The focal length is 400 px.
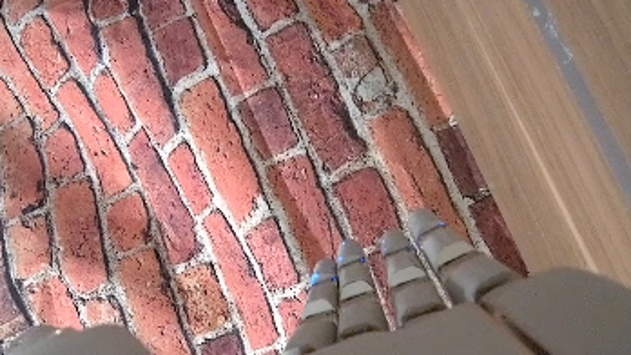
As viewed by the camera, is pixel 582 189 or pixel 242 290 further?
pixel 242 290

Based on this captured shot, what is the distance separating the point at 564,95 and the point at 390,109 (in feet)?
0.814

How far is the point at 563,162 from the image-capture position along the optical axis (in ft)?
1.045

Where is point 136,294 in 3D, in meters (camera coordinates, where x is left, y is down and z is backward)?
(0.241, 0.145, -0.515)

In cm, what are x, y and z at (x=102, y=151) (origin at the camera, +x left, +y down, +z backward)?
(32.8, -3.5, -61.1)

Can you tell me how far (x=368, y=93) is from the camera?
522mm

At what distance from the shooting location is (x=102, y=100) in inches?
23.17

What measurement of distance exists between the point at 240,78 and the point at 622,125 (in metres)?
0.409

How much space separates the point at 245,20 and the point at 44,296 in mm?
443

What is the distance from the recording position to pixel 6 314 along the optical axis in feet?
1.689

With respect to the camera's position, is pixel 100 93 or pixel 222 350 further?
pixel 100 93

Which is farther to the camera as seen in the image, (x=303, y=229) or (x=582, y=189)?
(x=303, y=229)

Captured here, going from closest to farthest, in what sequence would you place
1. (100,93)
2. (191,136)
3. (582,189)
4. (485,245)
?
(582,189) → (485,245) → (191,136) → (100,93)

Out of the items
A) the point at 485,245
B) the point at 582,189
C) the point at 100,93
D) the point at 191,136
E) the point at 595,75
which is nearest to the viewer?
the point at 595,75

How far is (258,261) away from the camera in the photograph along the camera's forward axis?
493 mm

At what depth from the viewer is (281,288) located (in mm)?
473

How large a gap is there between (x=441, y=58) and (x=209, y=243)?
0.354 metres

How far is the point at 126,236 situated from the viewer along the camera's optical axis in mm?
555

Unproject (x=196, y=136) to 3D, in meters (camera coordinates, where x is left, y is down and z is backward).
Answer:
(0.153, -0.045, -0.517)

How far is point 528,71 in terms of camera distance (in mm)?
315

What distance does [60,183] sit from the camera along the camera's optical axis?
1.971ft

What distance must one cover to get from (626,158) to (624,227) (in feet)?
0.178

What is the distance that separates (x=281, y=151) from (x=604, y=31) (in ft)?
1.115
